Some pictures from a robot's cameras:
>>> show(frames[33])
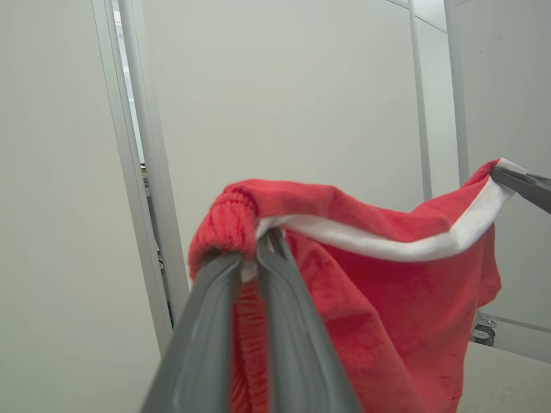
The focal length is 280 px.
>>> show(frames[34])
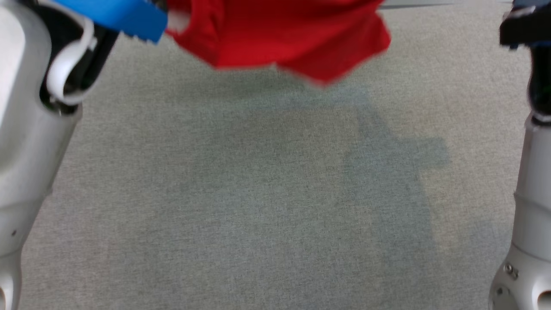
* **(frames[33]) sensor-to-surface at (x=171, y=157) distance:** 485mm.
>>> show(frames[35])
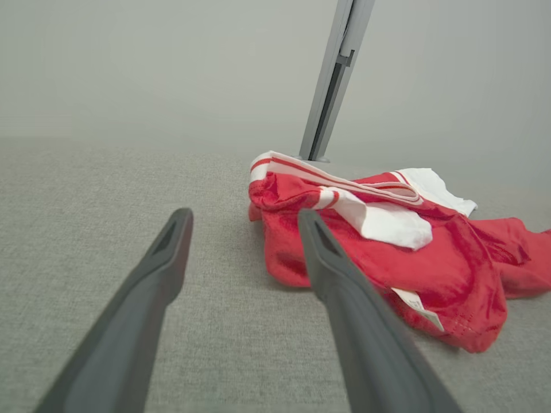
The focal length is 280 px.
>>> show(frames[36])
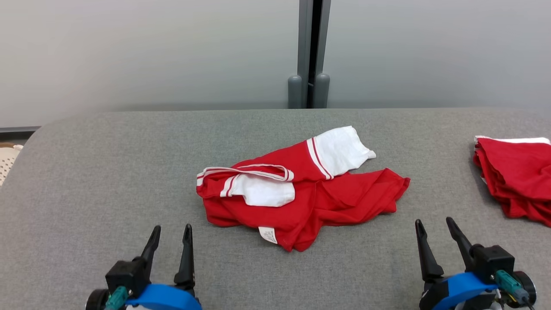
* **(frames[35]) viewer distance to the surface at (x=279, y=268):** 194mm.
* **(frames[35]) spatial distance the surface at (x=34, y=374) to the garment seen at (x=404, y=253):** 244mm.
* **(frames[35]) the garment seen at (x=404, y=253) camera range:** 216mm.
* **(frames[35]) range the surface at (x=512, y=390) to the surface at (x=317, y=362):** 129mm.
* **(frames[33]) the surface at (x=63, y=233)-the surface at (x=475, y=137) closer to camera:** The surface at (x=63, y=233).
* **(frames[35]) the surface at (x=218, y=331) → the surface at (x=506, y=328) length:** 218mm.
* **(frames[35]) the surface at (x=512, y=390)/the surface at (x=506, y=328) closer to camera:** The surface at (x=512, y=390).
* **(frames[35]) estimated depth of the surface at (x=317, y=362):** 174mm.
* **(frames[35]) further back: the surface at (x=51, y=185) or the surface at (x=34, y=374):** The surface at (x=51, y=185).
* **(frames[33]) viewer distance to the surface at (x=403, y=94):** 965mm.
